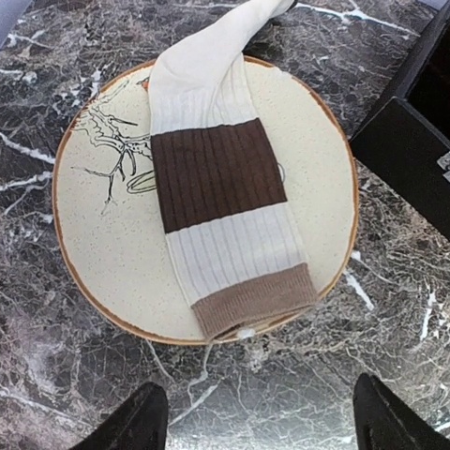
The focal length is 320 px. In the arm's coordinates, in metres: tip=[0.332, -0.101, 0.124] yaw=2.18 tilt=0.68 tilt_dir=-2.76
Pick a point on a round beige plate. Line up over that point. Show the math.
Round beige plate: pixel (106, 206)
Where the gripper would land: (228, 348)
Offset right in the picture ≈ -0.081 m
Offset up in the picture ≈ 0.089 m
Picture right, in the arm's axes = (cos(yaw), sin(yaw)) = (cos(2.18), sin(2.18)) = (-0.572, 0.820)
Picture up, in the arm's axes = (-sin(yaw), cos(yaw)) = (-0.820, -0.572)
Move = offset right · picture right + offset up · picture up = -0.081 · (-0.572, 0.820) + 0.089 · (-0.820, -0.572) = (-0.027, -0.117) m
New position = tip + move = (0.332, -0.101) + (-0.027, -0.117) = (0.305, -0.218) m
Distance to move = √((-0.027)² + (-0.117)²) = 0.120 m
Lined up before the move (within 0.02 m)? 0.120 ≥ 0.02, so no
